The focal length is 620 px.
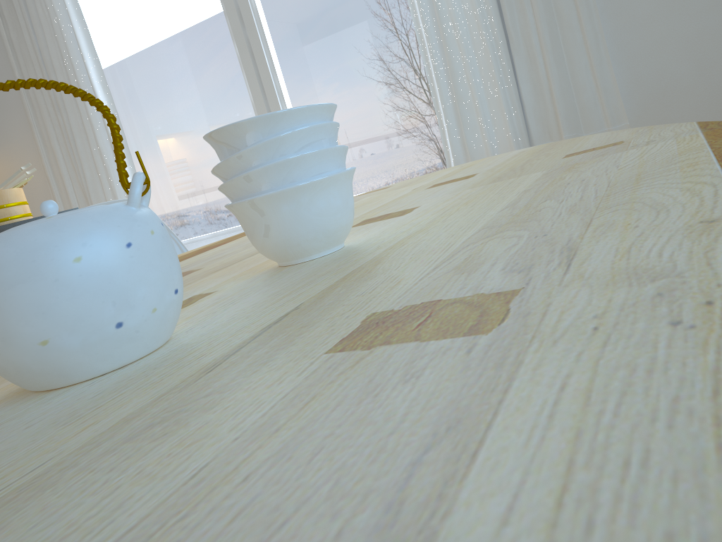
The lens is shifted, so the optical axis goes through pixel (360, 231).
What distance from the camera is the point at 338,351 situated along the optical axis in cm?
32

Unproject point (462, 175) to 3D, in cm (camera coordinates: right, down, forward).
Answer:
(20, -11, 124)

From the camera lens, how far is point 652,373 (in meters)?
0.20

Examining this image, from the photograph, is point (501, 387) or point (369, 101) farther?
point (369, 101)

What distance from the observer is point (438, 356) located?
265mm

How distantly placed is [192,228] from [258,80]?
3.39 ft

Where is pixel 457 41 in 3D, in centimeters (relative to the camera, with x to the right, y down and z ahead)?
(41, -82, 268)

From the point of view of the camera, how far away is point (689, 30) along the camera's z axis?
239 cm

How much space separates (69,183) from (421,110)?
2.33 meters

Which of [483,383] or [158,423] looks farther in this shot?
[158,423]

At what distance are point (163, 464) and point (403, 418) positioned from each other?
0.31 feet

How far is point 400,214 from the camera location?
866mm

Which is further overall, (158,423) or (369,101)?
(369,101)

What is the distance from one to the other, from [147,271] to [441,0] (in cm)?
252

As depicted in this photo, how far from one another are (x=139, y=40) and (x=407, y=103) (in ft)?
5.63

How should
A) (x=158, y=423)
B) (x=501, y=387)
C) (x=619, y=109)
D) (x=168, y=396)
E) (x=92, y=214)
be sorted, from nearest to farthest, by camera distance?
(x=501, y=387)
(x=158, y=423)
(x=168, y=396)
(x=92, y=214)
(x=619, y=109)

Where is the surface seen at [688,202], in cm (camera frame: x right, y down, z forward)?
(22, -2, 42)

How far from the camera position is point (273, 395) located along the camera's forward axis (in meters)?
0.28

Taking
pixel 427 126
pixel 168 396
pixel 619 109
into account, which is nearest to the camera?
pixel 168 396

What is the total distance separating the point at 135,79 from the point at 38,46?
66 centimetres

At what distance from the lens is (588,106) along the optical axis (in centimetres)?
252

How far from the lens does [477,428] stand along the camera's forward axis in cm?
19

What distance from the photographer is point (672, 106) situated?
2.47 metres
